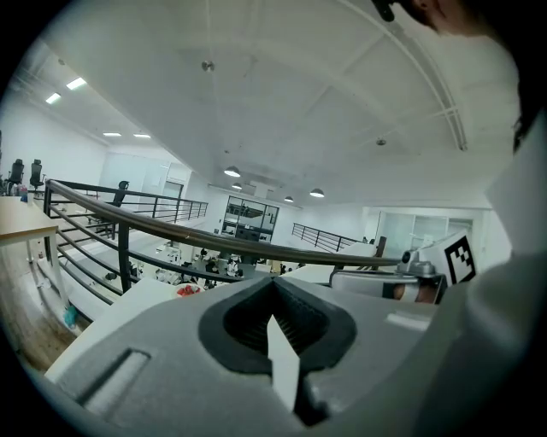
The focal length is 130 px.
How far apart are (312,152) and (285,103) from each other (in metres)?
2.003

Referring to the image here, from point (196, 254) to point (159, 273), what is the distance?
14.904ft

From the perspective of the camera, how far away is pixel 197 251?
24.865 feet

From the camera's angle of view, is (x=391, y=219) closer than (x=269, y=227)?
Yes

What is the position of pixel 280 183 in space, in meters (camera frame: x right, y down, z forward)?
(0.404, -1.916, 7.123)

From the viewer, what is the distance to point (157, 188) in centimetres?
405.7

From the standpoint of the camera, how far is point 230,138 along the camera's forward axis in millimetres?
4061

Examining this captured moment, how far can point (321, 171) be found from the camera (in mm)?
5054

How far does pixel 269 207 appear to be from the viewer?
8.350 m

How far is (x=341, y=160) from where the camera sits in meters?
4.037

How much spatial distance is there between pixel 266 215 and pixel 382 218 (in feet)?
21.000

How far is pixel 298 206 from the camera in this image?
807.9 cm

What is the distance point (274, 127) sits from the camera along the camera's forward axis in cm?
336.0

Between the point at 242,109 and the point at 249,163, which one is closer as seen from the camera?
the point at 242,109

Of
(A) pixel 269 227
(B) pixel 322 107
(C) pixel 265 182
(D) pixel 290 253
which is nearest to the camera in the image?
(D) pixel 290 253

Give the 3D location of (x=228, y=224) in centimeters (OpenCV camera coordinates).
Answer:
(-285.1, 45.2, 792.5)

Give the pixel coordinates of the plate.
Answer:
(190, 291)

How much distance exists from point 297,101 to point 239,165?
4182mm
